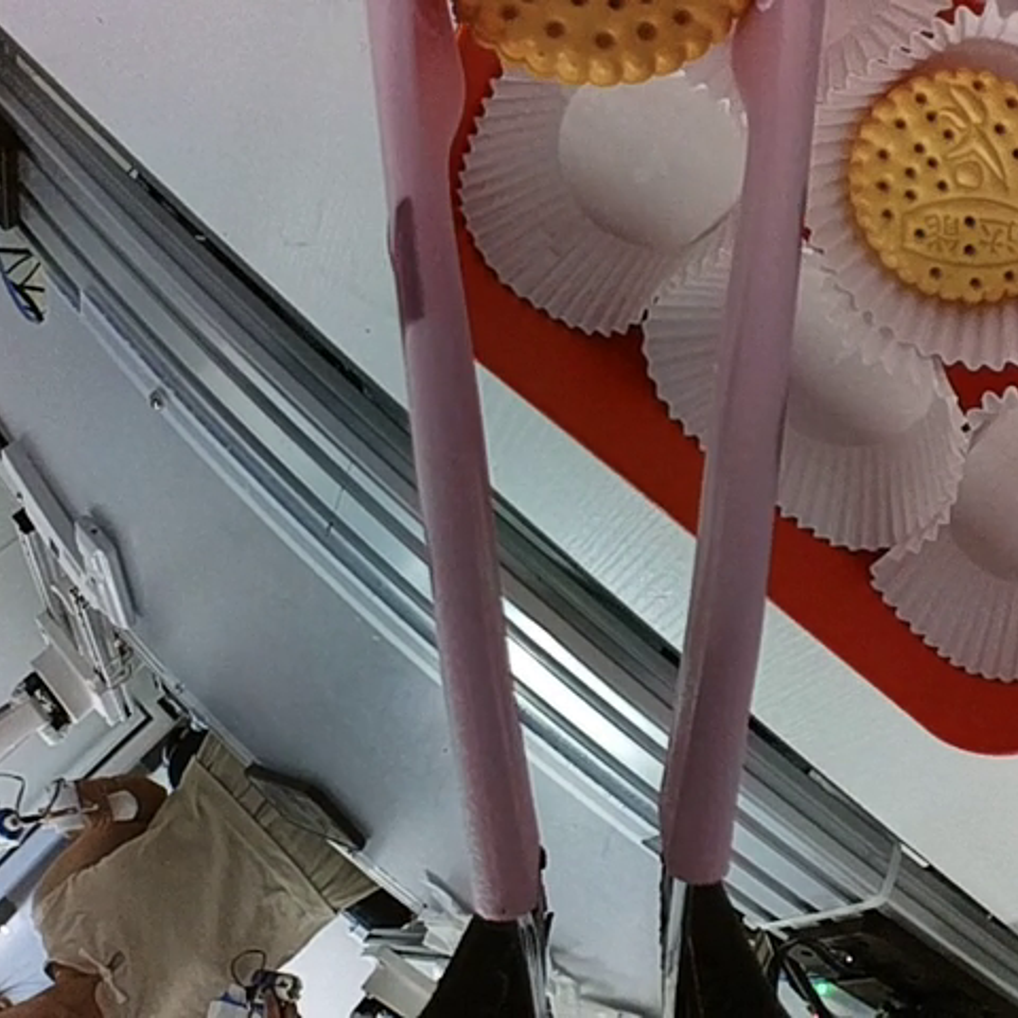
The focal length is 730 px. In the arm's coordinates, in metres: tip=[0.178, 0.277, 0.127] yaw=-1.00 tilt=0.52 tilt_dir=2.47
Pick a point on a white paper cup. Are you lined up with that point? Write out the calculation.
White paper cup: pixel (876, 440)
Where the gripper would land: (798, 513)
Offset right in the picture: about 0.013 m
Offset up in the picture: about 0.009 m
Picture right, in the arm's axes = (cos(yaw), sin(yaw)) = (cos(-1.00), sin(-1.00)) = (0.540, -0.841)
Picture up, in the arm's axes = (-sin(yaw), cos(yaw)) = (0.841, 0.540)
Move = offset right * picture right + offset up * picture up = 0.013 * (0.540, -0.841) + 0.009 * (0.841, 0.540) = (0.015, -0.006) m
New position = tip + move = (0.178, 0.277) + (0.015, -0.006) = (0.193, 0.271) m
Distance to move = sqrt(0.015^2 + (-0.006)^2) = 0.016 m
Lined up (within 0.02 m)? 0.016 < 0.02, so yes
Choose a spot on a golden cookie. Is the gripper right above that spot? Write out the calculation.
Golden cookie: pixel (966, 174)
Where the gripper would land: (798, 513)
Offset right in the picture: about 0.023 m
Offset up in the picture: about 0.079 m
Picture right, in the arm's axes = (cos(yaw), sin(yaw)) = (cos(-1.00), sin(-1.00)) = (0.540, -0.841)
Picture up, in the arm's axes = (-sin(yaw), cos(yaw)) = (0.841, 0.540)
Move = offset right * picture right + offset up * picture up = 0.023 * (0.540, -0.841) + 0.079 * (0.841, 0.540) = (0.079, 0.023) m
New position = tip + move = (0.178, 0.277) + (0.079, 0.023) = (0.257, 0.300) m
Distance to move = sqrt(0.079^2 + 0.023^2) = 0.082 m
Lined up (within 0.02 m)? 0.082 >= 0.02, so no
